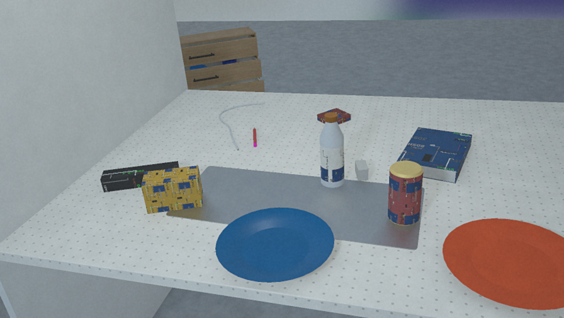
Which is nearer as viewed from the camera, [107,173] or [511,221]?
[511,221]

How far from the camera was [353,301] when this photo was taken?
2.769ft

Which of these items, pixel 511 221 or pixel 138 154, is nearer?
pixel 511 221

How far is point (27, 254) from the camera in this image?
1.024 m

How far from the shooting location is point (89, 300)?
4.512 feet

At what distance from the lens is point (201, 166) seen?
1.310m

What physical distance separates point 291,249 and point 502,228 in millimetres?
420

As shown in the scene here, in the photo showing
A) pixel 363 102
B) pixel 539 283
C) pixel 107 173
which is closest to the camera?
pixel 539 283

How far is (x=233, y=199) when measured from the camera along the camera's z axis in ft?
3.782

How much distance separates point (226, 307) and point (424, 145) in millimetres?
927

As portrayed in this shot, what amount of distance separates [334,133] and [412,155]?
0.236 m

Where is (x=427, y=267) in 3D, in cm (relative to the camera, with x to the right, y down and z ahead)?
(26.8, 20.0, 90.4)

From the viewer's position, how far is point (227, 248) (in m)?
0.971

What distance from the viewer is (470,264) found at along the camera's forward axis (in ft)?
2.941

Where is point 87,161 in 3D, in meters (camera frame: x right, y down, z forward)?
(-0.525, 0.006, 1.328)

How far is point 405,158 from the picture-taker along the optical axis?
3.953 feet

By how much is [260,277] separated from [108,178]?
20.83 inches
